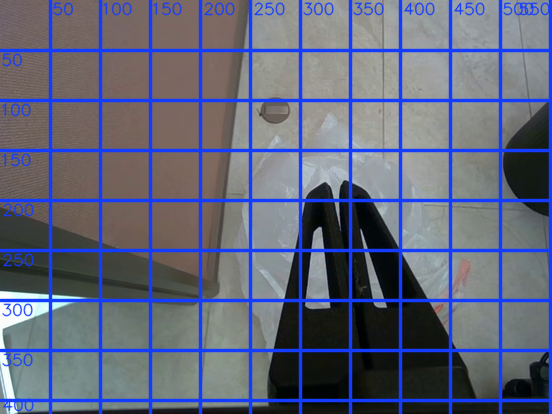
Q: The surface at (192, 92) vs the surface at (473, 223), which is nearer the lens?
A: Looks like the surface at (192, 92).
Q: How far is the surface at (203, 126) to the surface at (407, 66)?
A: ~20.6 inches
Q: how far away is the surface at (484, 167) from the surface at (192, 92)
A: Straight line: 23.1 inches.
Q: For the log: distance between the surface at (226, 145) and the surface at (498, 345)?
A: About 23.9 inches, straight-line.
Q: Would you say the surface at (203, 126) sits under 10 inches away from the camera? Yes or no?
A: No.
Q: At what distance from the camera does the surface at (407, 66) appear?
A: Close to 32.7 inches.
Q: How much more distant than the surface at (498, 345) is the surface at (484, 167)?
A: 4.3 inches behind.
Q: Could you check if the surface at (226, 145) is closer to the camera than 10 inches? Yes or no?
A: No.
